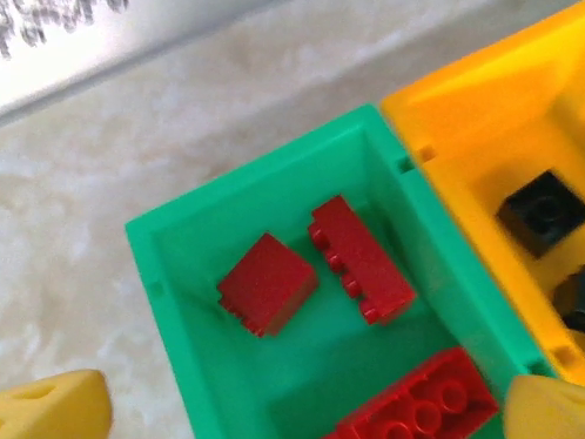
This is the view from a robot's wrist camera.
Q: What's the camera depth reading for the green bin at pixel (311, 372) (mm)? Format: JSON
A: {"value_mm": 235}
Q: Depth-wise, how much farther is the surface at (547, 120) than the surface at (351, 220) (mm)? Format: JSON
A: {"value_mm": 36}
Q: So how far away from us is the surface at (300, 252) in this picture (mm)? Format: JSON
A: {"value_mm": 257}
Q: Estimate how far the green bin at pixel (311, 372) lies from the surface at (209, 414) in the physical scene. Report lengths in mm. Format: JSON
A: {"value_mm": 83}
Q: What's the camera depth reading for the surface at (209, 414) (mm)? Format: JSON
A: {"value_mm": 162}
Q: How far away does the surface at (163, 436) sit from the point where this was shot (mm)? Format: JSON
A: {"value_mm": 237}
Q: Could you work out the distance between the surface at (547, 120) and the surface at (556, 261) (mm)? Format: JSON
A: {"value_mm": 86}
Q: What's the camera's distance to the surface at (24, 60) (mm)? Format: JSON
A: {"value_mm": 316}
